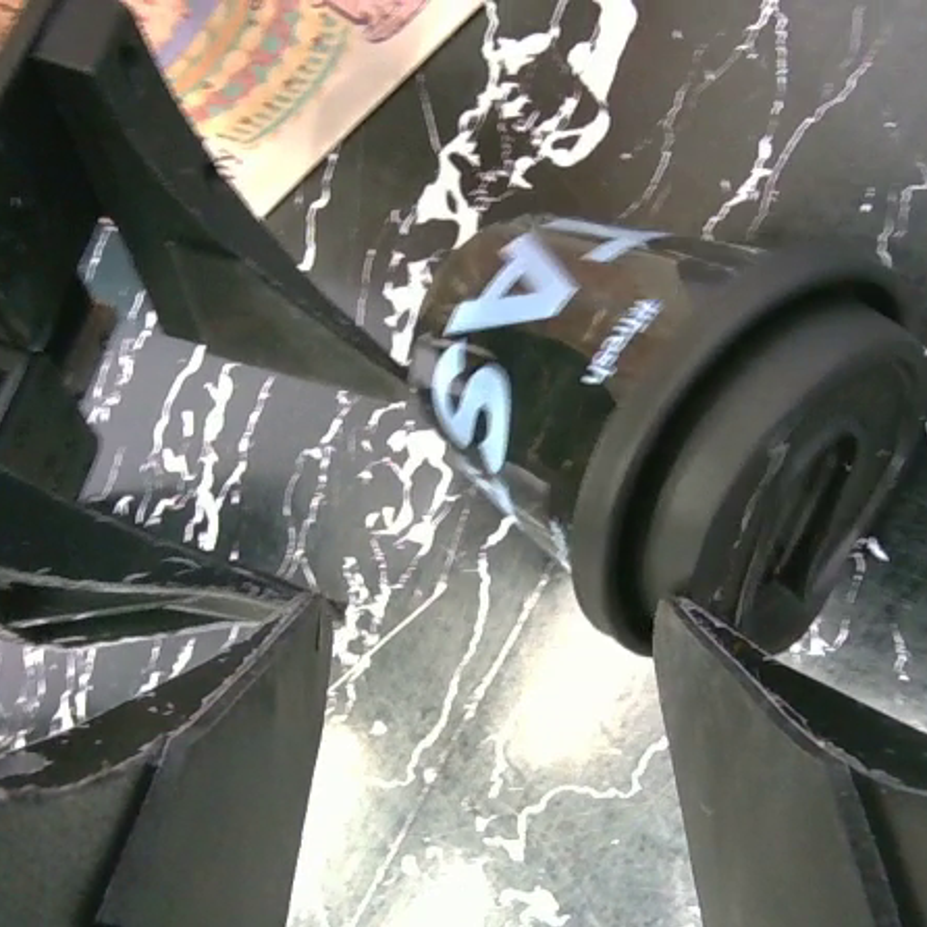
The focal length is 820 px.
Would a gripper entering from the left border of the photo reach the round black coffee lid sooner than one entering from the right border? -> no
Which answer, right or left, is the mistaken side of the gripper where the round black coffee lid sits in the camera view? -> left
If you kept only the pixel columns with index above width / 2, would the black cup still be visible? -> yes
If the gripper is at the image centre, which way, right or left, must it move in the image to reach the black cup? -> right
